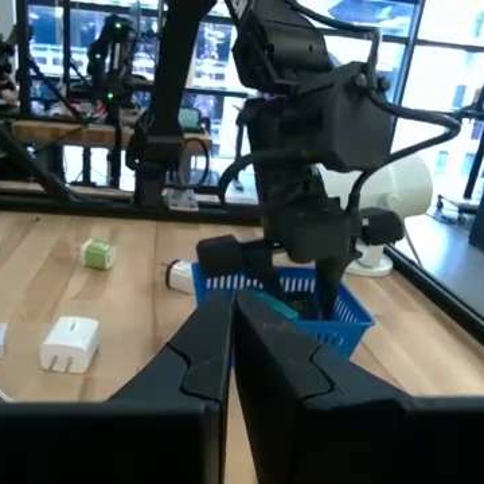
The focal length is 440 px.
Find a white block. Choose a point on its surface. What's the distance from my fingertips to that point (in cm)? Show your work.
Where the fingertips would meet: at (239, 312), depth ≈ 10.9 cm
White block: at (69, 347), depth ≈ 35.9 cm
Forward = object depth - fingertip depth = 35.9 - 10.9 = 25.0 cm
Right of the fingertips ≈ -11.6 cm
Down from the fingertips ≈ 7.2 cm
Total distance = sqrt(forward^2 + right^2 + down^2) = sqrt(25.0^2 + (-11.6)^2 + 7.2^2) = 28.5 cm
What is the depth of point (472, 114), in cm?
331.3
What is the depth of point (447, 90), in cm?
391.5
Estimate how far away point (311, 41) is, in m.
0.378
